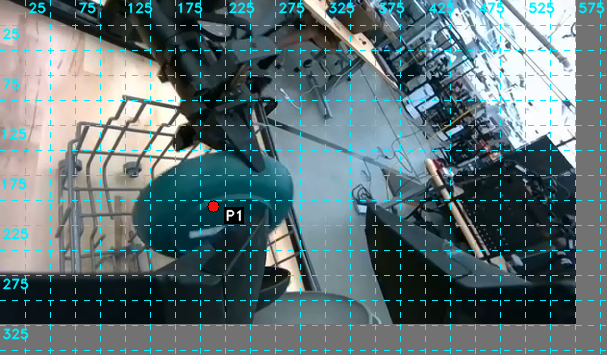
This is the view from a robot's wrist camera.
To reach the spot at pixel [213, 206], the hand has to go left.
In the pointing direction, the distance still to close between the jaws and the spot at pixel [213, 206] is 6.7 inches.
